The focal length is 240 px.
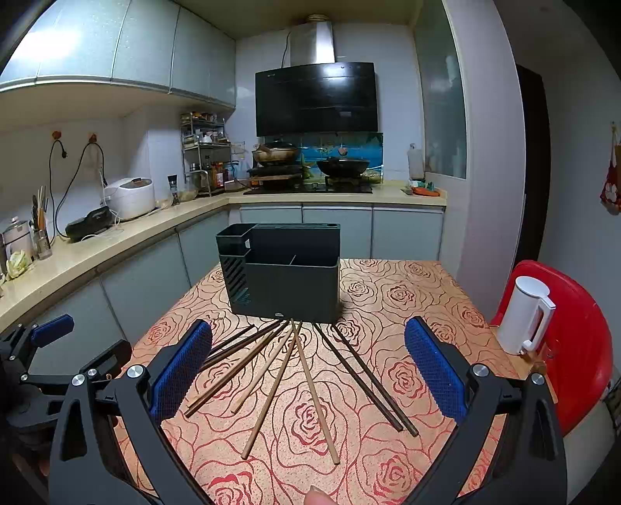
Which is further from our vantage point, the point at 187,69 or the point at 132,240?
the point at 187,69

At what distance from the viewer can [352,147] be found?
1555 mm

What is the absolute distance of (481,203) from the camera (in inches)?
30.26

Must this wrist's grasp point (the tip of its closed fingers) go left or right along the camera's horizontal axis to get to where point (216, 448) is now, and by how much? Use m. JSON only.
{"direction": "left", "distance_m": 0.105}

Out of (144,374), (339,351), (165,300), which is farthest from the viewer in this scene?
(165,300)

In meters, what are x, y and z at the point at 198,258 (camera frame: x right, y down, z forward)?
(-0.533, 0.020, 1.077)

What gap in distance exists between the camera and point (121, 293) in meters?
0.62

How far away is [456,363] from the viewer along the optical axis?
0.07 meters

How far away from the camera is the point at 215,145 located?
1460 mm

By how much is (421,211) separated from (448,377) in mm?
1185

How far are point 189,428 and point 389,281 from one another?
0.50 metres

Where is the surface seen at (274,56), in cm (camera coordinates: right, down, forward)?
(-26.1, -152.5, 135.1)

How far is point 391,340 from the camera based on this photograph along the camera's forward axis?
0.36m

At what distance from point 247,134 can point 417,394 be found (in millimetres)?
1897

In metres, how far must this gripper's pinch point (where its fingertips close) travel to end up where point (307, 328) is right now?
0.29

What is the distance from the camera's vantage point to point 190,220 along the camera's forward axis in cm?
99.9

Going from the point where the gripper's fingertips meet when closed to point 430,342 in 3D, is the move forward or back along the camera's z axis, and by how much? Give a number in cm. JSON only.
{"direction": "back", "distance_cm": 4.4}

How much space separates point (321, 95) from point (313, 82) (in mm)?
118

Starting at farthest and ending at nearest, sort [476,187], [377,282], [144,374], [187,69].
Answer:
1. [187,69]
2. [476,187]
3. [377,282]
4. [144,374]

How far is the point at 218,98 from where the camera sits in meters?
1.33

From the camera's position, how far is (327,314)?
40.6 centimetres

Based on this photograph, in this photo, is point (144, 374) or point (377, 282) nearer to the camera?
point (144, 374)

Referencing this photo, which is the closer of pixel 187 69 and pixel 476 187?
pixel 476 187

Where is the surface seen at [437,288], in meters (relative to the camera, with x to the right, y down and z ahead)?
(0.298, 0.078, 0.492)

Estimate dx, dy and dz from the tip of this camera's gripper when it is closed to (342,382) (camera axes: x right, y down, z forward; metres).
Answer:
(0.045, 0.137, 0.160)

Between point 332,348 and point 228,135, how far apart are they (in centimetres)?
184.5

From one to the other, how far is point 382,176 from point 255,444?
1.69 metres
